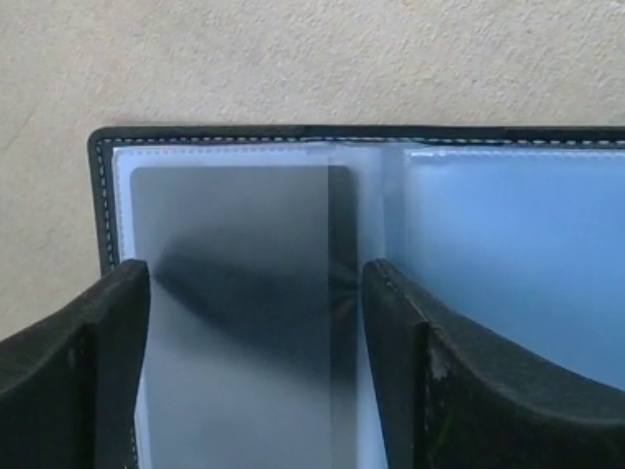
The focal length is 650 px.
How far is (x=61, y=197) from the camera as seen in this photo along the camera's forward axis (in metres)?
0.18

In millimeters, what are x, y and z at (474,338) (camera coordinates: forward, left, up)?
(99, -24, -16)

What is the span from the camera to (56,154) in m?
0.17

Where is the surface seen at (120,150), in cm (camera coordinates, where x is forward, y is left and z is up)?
(15.9, 4.9, 2.1)

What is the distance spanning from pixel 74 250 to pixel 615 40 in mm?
145

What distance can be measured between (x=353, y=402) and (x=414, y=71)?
0.08 meters

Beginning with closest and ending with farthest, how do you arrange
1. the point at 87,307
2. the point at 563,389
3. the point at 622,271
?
1. the point at 563,389
2. the point at 87,307
3. the point at 622,271

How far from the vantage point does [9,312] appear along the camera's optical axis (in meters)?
0.20

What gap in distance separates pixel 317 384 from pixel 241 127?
0.07 metres

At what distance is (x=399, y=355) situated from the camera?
0.12 m

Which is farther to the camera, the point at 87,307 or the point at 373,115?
the point at 373,115

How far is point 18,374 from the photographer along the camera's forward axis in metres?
0.08

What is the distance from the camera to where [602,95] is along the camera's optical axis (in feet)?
0.43

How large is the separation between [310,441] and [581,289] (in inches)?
2.97

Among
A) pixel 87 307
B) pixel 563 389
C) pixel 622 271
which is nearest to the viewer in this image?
pixel 563 389

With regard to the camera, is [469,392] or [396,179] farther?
[396,179]

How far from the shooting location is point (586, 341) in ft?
0.45

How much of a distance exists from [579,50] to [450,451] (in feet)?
0.28

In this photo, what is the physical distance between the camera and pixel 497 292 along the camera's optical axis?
14.1 centimetres

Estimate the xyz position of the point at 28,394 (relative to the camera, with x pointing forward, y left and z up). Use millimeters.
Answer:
(74, 33, -19)

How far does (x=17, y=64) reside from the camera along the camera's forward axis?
0.558 ft

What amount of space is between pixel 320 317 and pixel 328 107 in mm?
50

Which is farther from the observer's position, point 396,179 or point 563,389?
point 396,179
